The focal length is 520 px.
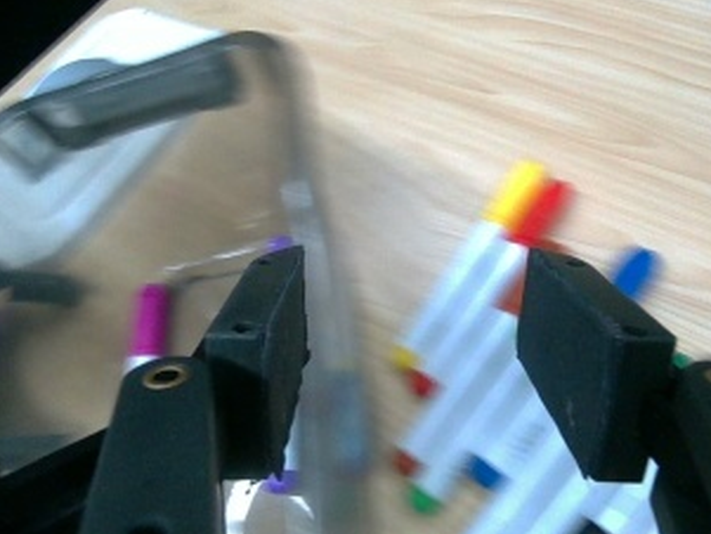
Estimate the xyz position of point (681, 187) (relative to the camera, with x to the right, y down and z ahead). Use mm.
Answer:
(172, -42, 266)

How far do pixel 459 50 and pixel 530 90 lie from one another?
0.063 m

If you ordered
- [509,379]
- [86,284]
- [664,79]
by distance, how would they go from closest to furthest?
[509,379], [664,79], [86,284]

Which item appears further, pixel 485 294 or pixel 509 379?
pixel 485 294

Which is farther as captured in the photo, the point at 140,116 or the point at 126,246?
the point at 126,246

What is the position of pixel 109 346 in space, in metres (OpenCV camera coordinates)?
(-0.152, 0.049, 0.319)

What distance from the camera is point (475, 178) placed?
302 millimetres

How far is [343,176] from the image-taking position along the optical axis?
1.080 feet

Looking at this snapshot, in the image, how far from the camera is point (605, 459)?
0.244 feet

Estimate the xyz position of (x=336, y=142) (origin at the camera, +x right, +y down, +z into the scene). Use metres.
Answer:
(-0.012, -0.083, 0.344)

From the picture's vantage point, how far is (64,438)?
0.298 metres

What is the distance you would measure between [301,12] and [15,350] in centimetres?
32.8

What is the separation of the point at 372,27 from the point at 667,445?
382 mm

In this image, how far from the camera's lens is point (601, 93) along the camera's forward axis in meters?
0.306

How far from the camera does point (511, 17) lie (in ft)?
1.164

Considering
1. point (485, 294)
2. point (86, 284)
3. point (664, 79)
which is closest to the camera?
point (485, 294)

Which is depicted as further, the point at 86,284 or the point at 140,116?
the point at 86,284

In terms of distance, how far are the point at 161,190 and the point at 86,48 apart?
209 millimetres

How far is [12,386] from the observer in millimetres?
325

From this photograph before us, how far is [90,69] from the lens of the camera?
0.396 metres

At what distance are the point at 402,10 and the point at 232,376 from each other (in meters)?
0.383

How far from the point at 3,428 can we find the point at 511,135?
355 millimetres

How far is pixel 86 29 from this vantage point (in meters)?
0.495
